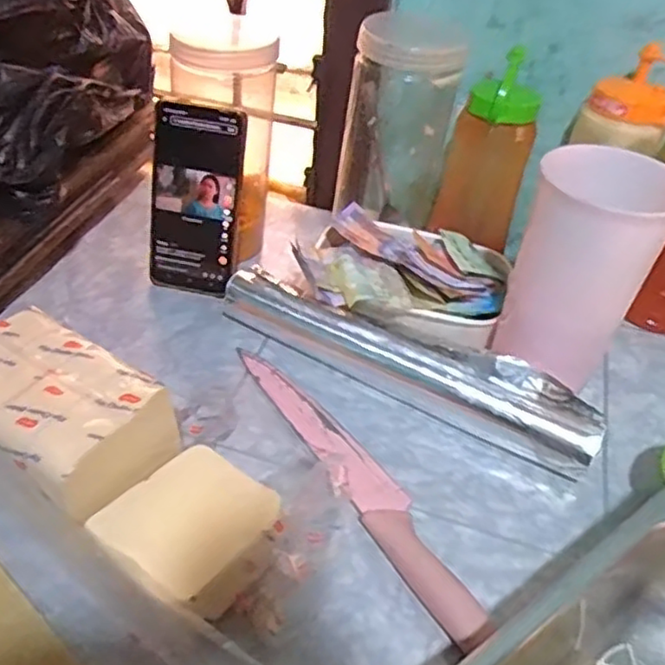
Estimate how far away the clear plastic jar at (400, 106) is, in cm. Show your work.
Edge pixels: (419, 14), (374, 217)
Actual size ≈ 19.1 cm
Size in pixels = √((419 − 374)² + (217 − 14)²) = 208 px
Focal length ≈ 680 px
Depth = focal length × actual size / size in pixels = 680 × 19.1 / 208 = 62.4 cm
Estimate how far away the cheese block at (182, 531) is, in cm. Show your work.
Edge pixels: (142, 480), (257, 579)
Actual size ≈ 8.9 cm
Size in pixels = √((257 − 142)² + (579 − 480)²) = 152 px
Depth = focal length × actual size / size in pixels = 680 × 8.9 / 152 = 39.8 cm
